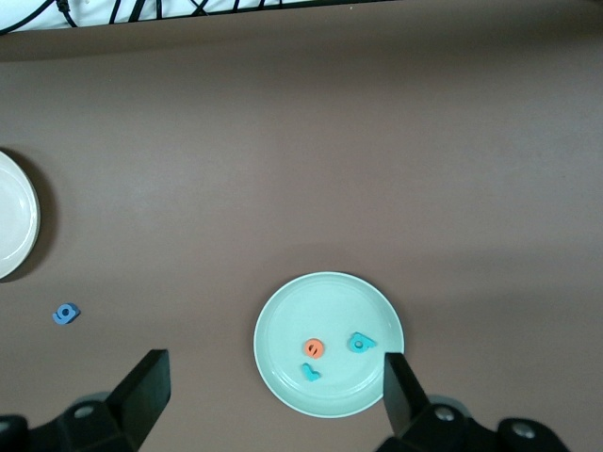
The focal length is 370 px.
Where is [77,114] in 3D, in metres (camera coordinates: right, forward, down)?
(-0.319, 0.509, -0.159)

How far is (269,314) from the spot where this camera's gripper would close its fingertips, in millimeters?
335

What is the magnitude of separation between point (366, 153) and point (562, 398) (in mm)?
425

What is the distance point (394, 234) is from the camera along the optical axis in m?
0.49

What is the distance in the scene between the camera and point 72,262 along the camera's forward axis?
52.1 centimetres

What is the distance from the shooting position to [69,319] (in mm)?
518

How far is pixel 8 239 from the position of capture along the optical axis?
511 millimetres

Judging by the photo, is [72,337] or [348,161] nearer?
[348,161]

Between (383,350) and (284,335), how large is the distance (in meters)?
0.14

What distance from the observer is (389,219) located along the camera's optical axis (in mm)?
490

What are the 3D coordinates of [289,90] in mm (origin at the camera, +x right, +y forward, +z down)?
(-19, 489, -184)

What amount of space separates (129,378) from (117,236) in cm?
44.2

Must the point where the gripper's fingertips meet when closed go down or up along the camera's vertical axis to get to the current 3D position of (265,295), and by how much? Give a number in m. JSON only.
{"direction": "down", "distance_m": 0.034}

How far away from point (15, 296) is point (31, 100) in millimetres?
284

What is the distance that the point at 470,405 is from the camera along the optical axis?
19.56 inches

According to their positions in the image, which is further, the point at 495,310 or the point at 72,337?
the point at 72,337

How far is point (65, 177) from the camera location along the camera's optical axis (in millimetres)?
514

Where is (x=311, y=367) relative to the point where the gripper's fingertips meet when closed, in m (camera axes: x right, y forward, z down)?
(0.021, 0.338, 0.134)

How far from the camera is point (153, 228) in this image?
0.51 m

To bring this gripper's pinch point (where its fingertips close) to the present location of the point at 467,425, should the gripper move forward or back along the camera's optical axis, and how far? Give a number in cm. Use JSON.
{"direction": "back", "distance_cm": 6.3}

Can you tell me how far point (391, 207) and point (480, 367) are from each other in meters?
0.25

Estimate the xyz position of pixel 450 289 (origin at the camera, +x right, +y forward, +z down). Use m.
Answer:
(0.198, 0.490, 0.084)

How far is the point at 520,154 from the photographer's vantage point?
47.5 centimetres

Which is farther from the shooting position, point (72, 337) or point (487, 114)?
point (72, 337)

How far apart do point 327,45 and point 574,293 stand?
0.47 metres
